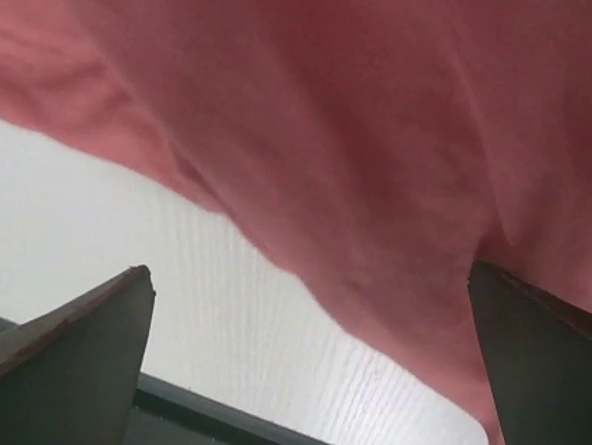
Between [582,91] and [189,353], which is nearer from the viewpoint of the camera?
[582,91]

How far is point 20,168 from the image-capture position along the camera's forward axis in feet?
0.695

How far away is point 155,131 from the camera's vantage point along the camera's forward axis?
0.175 m

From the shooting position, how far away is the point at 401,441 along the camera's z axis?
0.811ft

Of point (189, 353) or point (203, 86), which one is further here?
point (189, 353)

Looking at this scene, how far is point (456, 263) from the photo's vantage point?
0.168 m

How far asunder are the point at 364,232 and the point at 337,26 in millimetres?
63

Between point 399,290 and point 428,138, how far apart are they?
56 millimetres

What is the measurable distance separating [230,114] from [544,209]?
0.090m

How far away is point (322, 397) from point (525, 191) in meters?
0.140

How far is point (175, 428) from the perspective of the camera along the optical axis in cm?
31.0

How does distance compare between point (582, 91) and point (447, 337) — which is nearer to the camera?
point (582, 91)

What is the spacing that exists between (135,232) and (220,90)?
8.2 centimetres

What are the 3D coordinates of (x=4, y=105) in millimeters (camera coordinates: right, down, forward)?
(-99, -40, 190)

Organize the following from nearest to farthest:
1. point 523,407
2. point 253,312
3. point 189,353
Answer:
point 523,407 < point 253,312 < point 189,353

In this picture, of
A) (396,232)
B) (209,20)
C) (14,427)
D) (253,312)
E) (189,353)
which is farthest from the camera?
(189,353)

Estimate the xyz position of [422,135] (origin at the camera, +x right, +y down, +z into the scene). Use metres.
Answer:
(0.034, -0.023, 0.146)

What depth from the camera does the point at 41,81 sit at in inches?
7.01

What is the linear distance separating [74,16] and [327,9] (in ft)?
0.229

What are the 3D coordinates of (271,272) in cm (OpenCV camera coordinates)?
(-0.9, 1.8, 20.2)

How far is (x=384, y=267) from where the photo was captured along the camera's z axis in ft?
0.576

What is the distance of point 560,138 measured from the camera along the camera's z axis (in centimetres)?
13.3

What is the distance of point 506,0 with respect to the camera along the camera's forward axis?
118 mm
